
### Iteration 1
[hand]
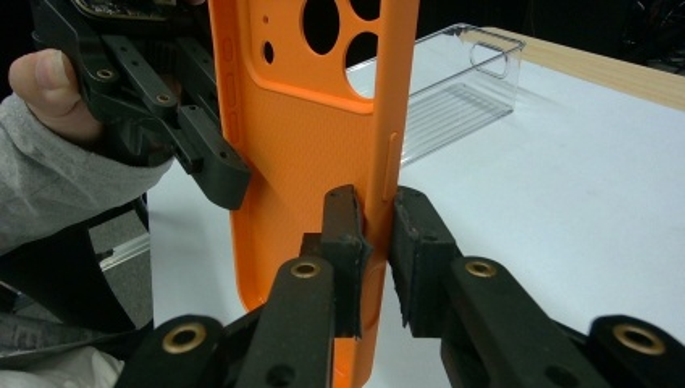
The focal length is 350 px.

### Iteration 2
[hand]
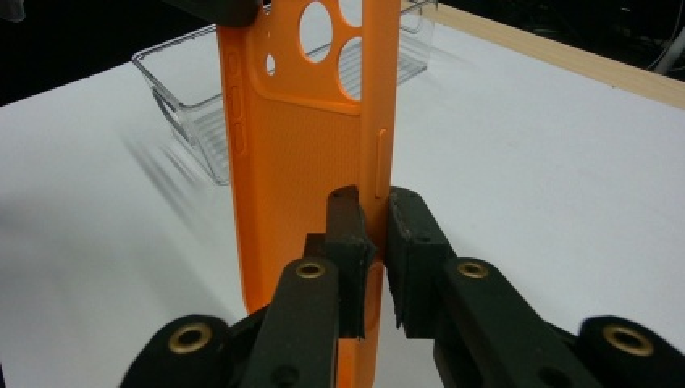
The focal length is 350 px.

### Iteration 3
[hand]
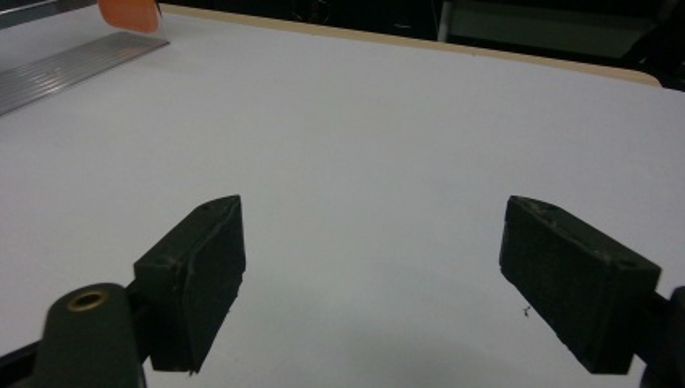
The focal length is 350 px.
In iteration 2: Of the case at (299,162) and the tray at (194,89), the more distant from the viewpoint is the tray.
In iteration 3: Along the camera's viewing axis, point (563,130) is 28.0 cm out.
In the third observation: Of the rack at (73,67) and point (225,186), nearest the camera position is point (225,186).
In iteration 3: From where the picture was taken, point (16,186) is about 23.6 cm away.
